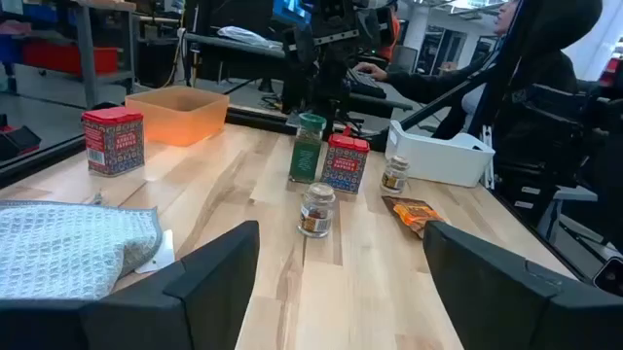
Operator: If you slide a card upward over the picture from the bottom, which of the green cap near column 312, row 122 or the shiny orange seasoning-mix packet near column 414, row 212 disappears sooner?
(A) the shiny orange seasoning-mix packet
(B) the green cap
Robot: A
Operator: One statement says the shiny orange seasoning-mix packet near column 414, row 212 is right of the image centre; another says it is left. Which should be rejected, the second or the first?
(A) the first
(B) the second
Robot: B
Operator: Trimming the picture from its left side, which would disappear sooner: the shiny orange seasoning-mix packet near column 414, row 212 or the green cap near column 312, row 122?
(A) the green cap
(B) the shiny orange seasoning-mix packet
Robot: A
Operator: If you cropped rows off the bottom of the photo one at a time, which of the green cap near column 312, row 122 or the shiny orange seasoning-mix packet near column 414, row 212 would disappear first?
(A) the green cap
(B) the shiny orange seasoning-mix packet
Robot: B
